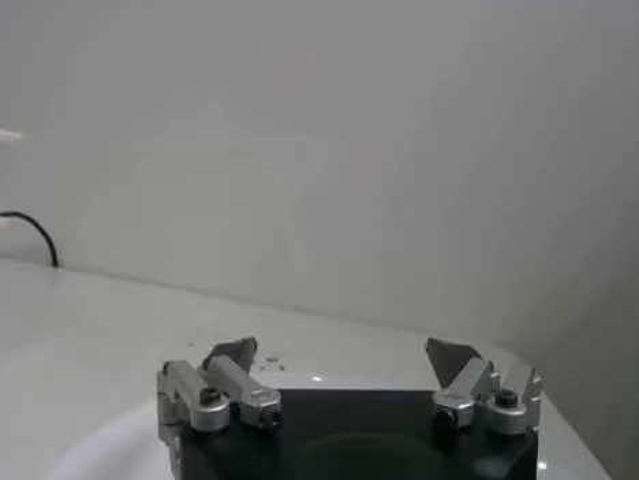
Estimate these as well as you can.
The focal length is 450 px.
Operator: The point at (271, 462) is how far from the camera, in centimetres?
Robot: 12.6 centimetres
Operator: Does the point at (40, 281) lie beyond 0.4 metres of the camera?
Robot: yep
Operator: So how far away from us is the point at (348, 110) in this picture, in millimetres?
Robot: 548 millimetres
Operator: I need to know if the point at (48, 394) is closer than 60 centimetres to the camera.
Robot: yep
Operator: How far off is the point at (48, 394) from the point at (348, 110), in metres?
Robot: 0.423 metres
